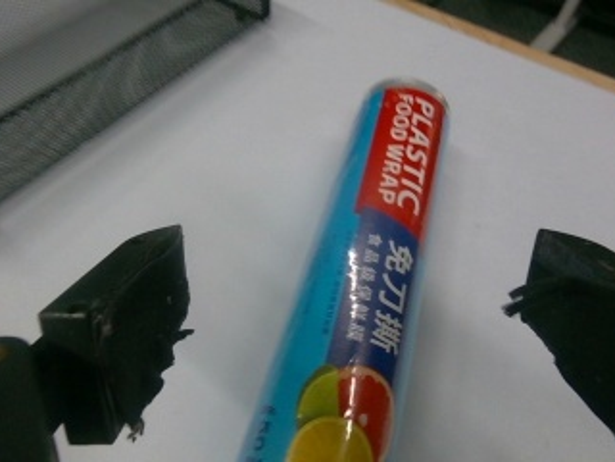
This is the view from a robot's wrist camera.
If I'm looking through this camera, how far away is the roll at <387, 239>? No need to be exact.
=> 189 mm
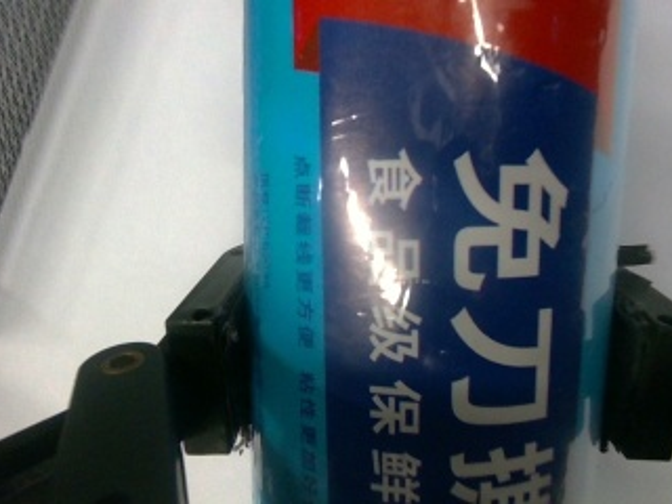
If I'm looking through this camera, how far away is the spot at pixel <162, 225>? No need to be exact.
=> 202 mm
